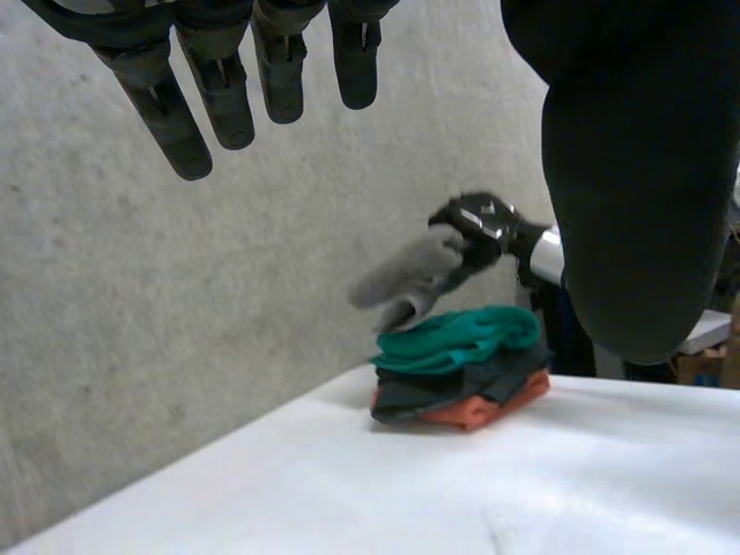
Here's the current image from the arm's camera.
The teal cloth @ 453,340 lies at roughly 60.9 cm from the camera.
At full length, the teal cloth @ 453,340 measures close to 24.9 cm.
